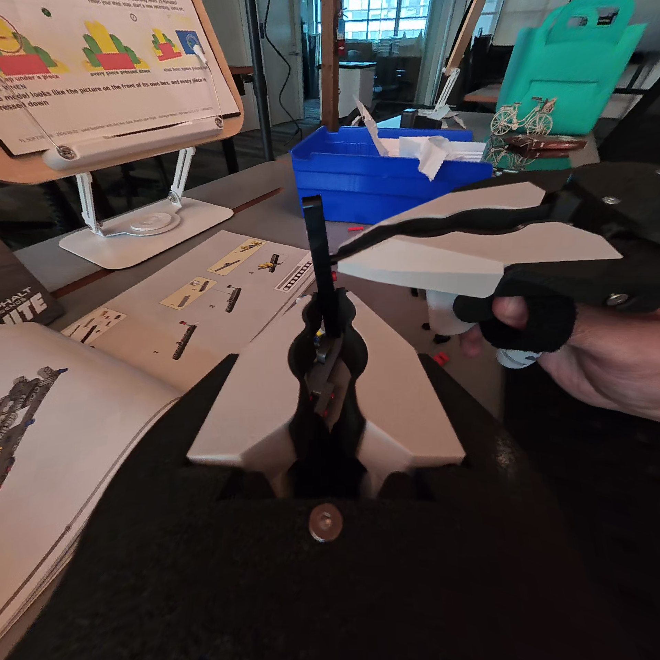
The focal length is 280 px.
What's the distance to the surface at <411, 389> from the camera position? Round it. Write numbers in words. eight centimetres
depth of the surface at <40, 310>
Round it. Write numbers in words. twenty-eight centimetres
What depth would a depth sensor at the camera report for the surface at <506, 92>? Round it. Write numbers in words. one hundred two centimetres
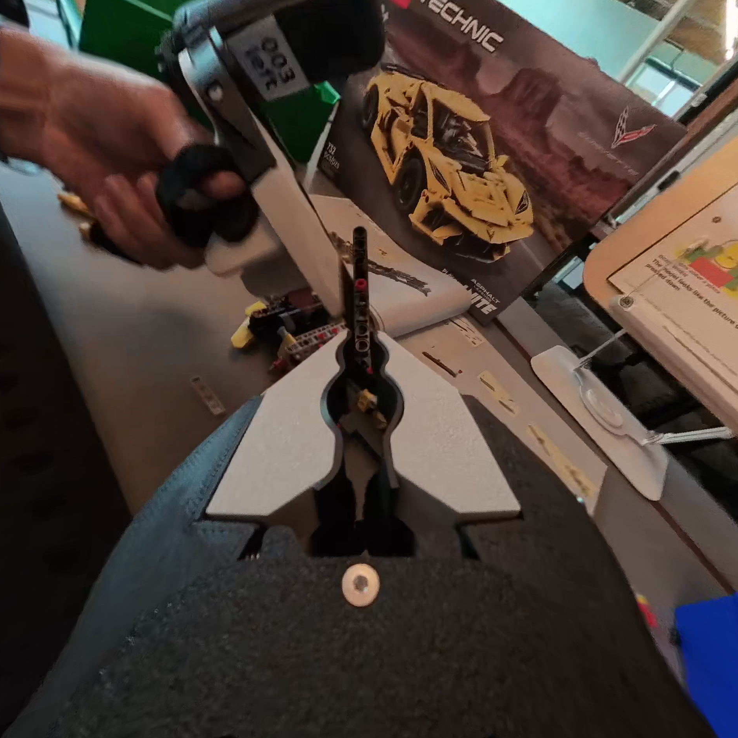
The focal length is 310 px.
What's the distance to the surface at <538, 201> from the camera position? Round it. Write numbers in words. thirty-seven centimetres
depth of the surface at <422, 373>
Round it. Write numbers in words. eleven centimetres
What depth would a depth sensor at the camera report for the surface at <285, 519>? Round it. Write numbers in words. six centimetres
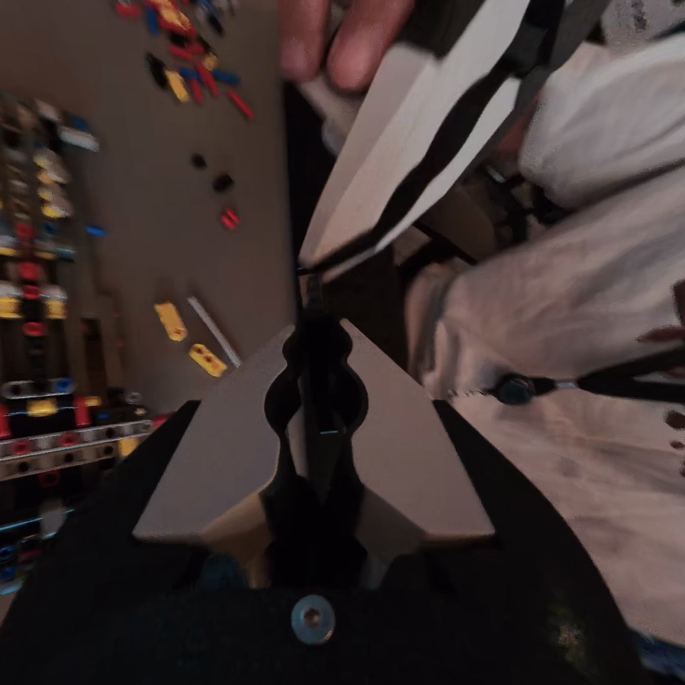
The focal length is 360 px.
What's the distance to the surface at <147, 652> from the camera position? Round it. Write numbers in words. four centimetres
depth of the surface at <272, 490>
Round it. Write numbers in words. seven centimetres
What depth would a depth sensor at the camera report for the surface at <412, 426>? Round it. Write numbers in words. nine centimetres
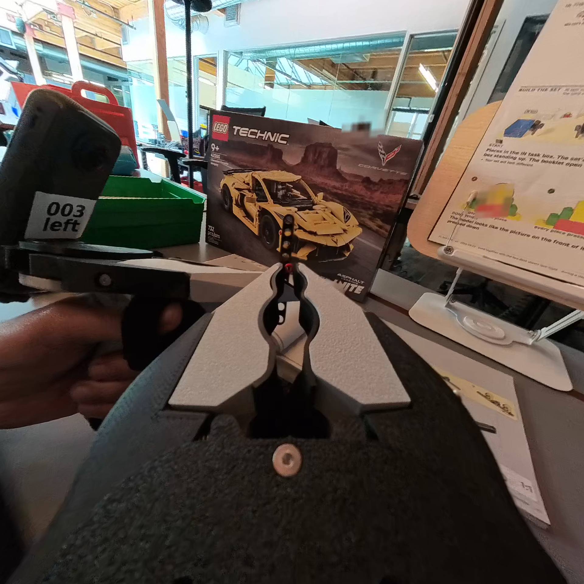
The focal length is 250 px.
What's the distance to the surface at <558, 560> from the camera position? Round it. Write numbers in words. seventeen centimetres
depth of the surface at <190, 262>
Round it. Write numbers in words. eighteen centimetres
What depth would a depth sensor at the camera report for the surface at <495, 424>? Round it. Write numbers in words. twenty-six centimetres
